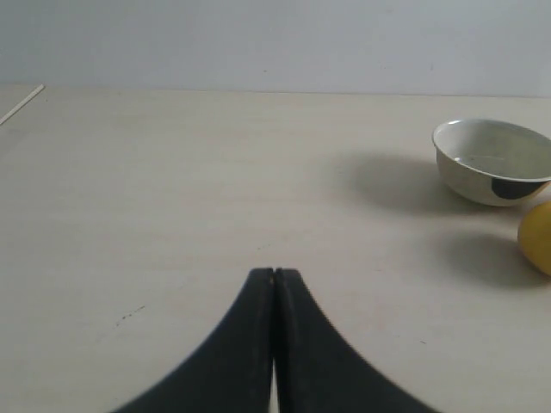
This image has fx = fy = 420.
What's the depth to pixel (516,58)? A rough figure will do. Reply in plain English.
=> The distance between the lens and pixel (516,58) is 63 centimetres.
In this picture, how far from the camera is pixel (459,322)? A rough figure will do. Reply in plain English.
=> The z-distance from the camera to pixel (459,322) is 31 centimetres.
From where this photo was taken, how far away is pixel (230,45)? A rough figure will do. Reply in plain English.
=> The estimated depth of pixel (230,45) from the camera is 62 centimetres.
